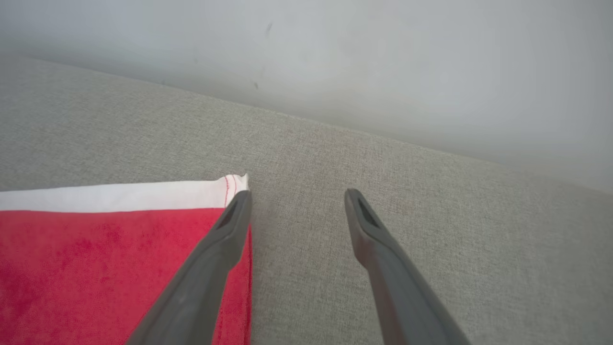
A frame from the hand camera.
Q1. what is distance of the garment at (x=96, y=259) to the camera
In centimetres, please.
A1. approx. 13.4 centimetres

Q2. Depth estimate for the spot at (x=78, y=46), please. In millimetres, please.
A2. approx. 351 millimetres

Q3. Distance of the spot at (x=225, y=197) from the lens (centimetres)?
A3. approx. 15.7 centimetres

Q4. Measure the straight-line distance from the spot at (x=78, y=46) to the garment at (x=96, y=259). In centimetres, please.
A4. approx. 42.2 centimetres

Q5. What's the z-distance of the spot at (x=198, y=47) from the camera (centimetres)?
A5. approx. 30.5 centimetres

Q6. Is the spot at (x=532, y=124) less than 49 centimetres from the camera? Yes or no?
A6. yes

